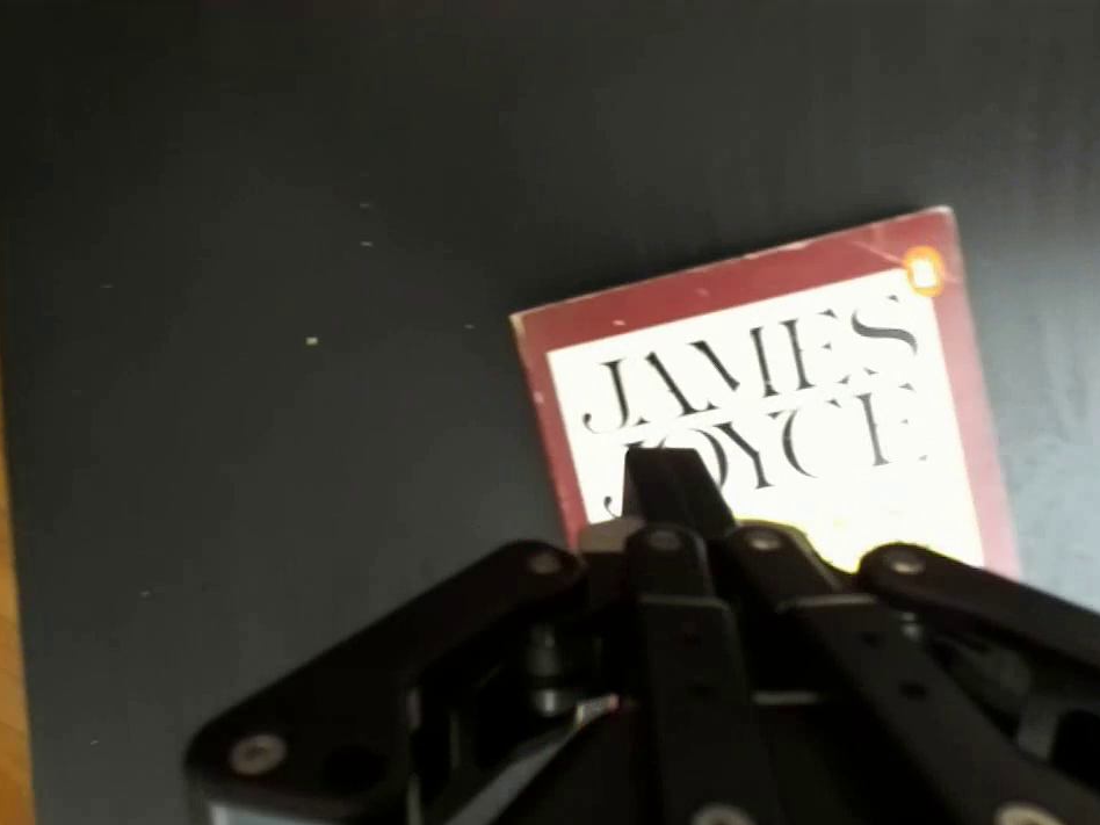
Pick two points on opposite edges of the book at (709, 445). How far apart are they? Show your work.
True size ≈ 11.0 cm
Edge pixels: (552, 478), (983, 390)
Apparent size = √((983 − 552)² + (478 − 390)²) = 440 px
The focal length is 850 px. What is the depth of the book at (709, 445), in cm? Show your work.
Depth = focal length × true size ÷ apparent size = 850 × 11.0 ÷ 440 = 21.2 cm
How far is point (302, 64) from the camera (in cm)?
23.1
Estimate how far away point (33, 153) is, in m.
0.25
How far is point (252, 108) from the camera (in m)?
0.23
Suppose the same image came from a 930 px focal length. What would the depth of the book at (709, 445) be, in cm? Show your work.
Depth = focal length × true size ÷ apparent size = 930 × 11.0 ÷ 440 = 23.2 cm
